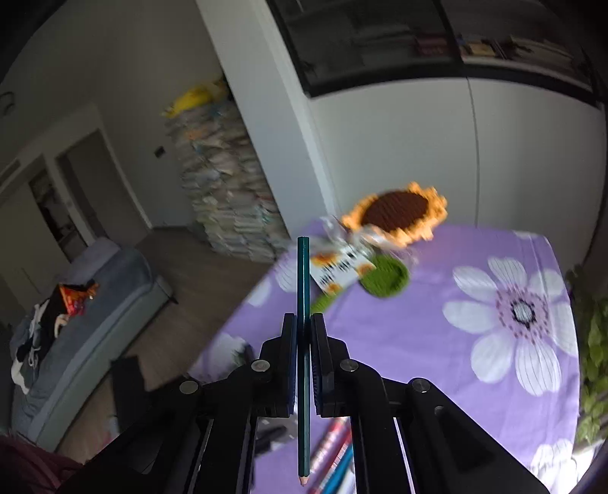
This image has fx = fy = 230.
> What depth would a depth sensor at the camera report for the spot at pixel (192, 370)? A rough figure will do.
33 centimetres
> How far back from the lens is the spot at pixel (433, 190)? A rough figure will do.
42 centimetres
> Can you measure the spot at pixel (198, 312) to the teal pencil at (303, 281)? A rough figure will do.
135 centimetres
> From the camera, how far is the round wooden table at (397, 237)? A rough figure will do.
no round wooden table visible
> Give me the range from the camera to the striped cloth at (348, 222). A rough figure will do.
not in this picture
